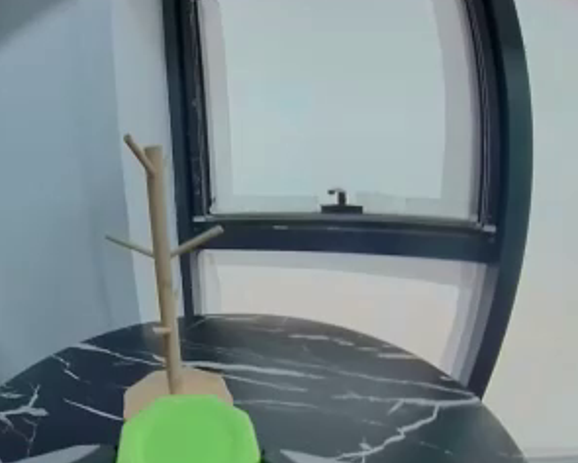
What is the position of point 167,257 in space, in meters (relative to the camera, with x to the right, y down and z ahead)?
(-0.138, 0.028, 0.320)

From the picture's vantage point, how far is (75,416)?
27.8 cm

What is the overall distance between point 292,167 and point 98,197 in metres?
0.56

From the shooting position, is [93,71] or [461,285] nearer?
[93,71]

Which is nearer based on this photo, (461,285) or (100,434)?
(100,434)

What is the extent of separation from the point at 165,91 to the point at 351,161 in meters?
0.57

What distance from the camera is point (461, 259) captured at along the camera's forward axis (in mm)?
845

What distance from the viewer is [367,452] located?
297 mm

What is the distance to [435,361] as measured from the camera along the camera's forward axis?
936mm

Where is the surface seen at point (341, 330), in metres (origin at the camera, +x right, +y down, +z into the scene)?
(0.122, 0.210, 0.642)

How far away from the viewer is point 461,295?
0.90m

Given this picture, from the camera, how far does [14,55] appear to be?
1.854ft

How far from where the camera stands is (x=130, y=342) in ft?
1.71

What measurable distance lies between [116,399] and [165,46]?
93.0 centimetres

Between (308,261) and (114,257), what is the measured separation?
568 mm

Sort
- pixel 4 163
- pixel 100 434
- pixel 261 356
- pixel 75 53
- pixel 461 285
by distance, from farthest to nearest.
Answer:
pixel 461 285 > pixel 4 163 > pixel 75 53 > pixel 261 356 > pixel 100 434

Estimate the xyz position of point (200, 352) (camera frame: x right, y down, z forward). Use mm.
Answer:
(-159, 227, 507)

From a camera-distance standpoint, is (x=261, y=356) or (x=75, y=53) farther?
(x=75, y=53)

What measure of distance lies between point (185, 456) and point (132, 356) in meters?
0.49

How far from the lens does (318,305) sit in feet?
3.11

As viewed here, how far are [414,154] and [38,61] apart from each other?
1.05m

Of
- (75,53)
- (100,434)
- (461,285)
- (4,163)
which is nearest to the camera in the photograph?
(100,434)

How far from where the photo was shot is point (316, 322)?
677 millimetres
